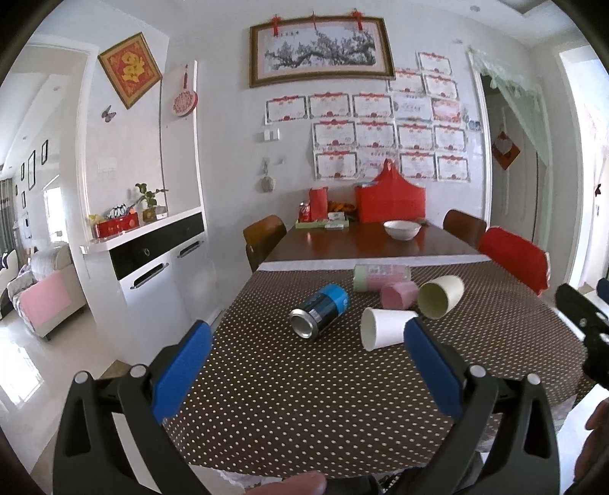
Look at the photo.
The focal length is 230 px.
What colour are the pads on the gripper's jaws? The pads on the gripper's jaws are blue.
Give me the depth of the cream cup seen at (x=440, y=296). 400 mm
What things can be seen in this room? There is a table with a dotted cloth, some cups and cans, a white bowl, chairs, a white cabinet, a potted plant, a framed painting and rows of certificates on the wall.
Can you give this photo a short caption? Gripper facing toppled cups on a dining table
